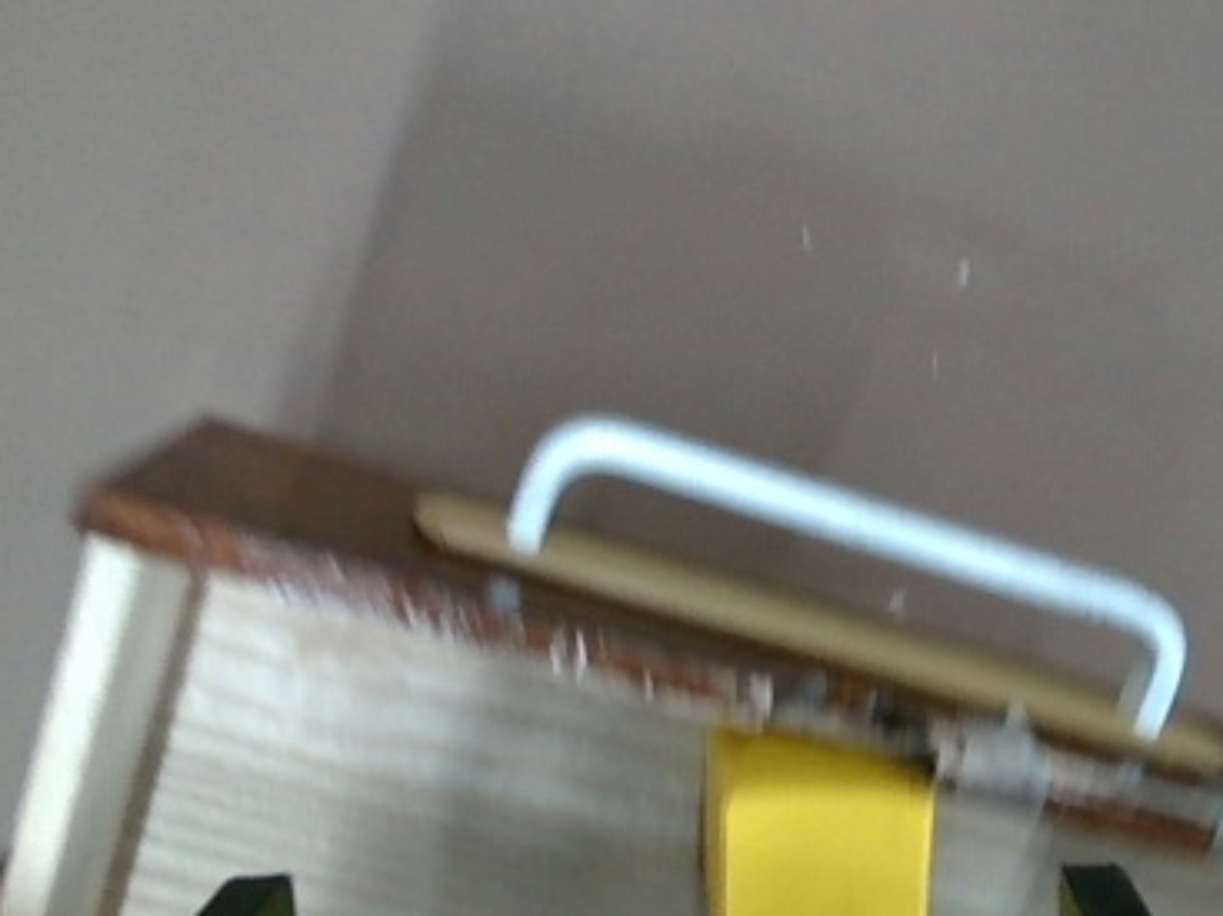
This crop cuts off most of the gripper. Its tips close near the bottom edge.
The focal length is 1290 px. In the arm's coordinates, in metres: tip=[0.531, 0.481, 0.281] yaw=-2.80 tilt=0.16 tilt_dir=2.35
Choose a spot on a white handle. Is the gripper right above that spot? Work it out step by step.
White handle: pixel (594, 444)
Spot straight below the gripper: (669, 386)
Offset right in the image: about -0.016 m
Offset up in the image: about 0.023 m, ignoring height (the point only appears below the landing spot because of the viewpoint)
Image right, in the arm's axes = (cos(yaw), sin(yaw)) = (cos(-2.80), sin(-2.80)) = (-0.942, -0.335)
Image up, in the arm's axes = (-sin(yaw), cos(yaw)) = (0.335, -0.942)
Move = offset right * image right + offset up * image up = -0.016 * (-0.942, -0.335) + 0.023 * (0.335, -0.942) = (0.023, -0.016) m
New position = tip + move = (0.531, 0.481) + (0.023, -0.016) = (0.554, 0.465) m
Length of the move = sqrt(0.023^2 + (-0.016)^2) = 0.028 m
Lined up (within 0.02 m)? 0.028 >= 0.02, so no
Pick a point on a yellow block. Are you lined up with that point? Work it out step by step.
Yellow block: pixel (814, 827)
Spot straight below the gripper: (669, 386)
Offset right in the image: about 0.029 m
Offset up in the image: about -0.064 m
Image right, in the arm's axes = (cos(yaw), sin(yaw)) = (cos(-2.80), sin(-2.80)) = (-0.942, -0.335)
Image up, in the arm's axes = (-sin(yaw), cos(yaw)) = (0.335, -0.942)
Move = offset right * image right + offset up * image up = 0.029 * (-0.942, -0.335) + (-0.064) * (0.335, -0.942) = (-0.049, 0.051) m
New position = tip + move = (0.531, 0.481) + (-0.049, 0.051) = (0.482, 0.532) m
Length of the move = sqrt((-0.049)^2 + 0.051^2) = 0.071 m
Lined up (within 0.02 m)? 0.071 >= 0.02, so no
